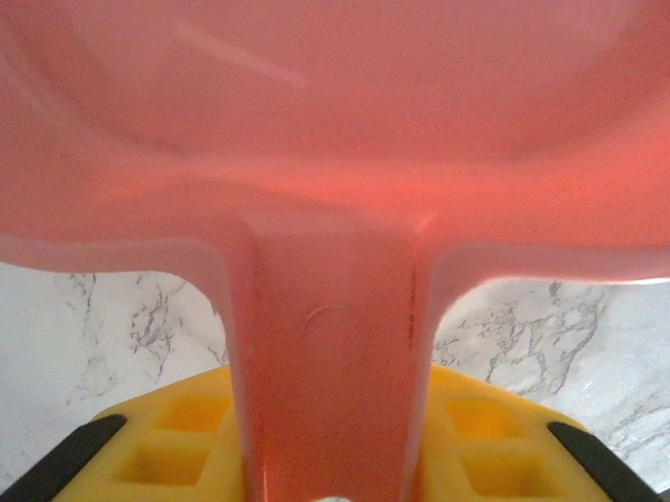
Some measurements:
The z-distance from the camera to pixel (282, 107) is 3 inches.
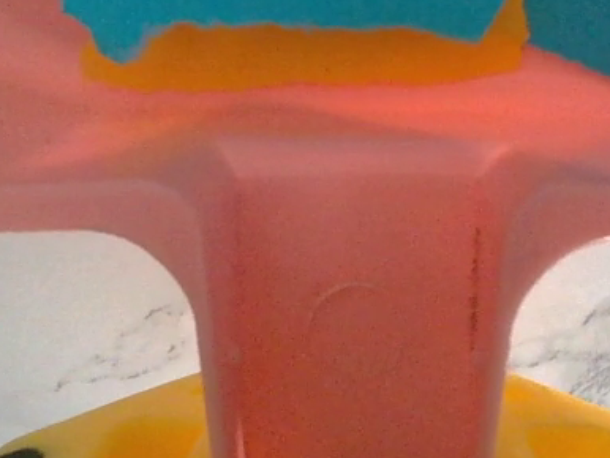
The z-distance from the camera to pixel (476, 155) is 2 inches.
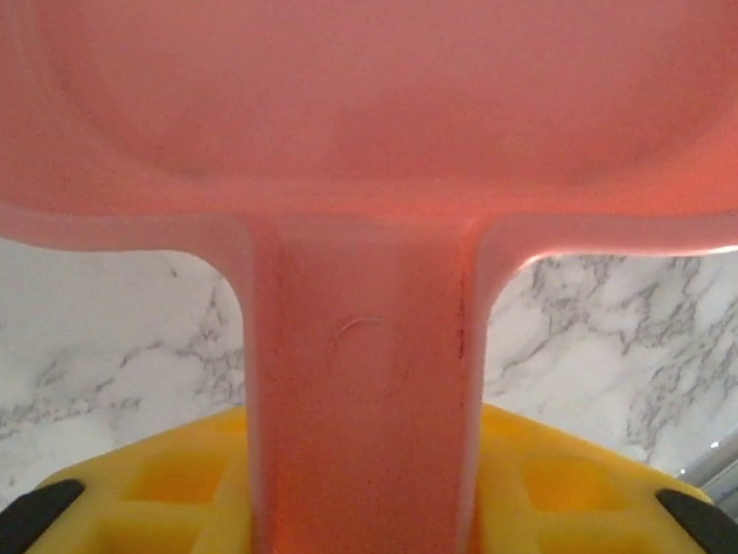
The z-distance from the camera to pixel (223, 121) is 4 inches.
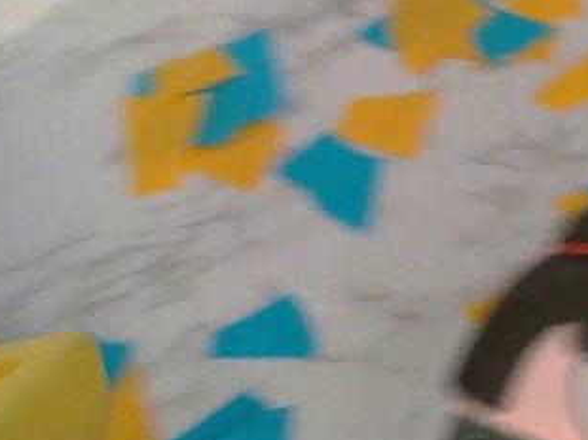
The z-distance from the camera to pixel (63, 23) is 21 inches.
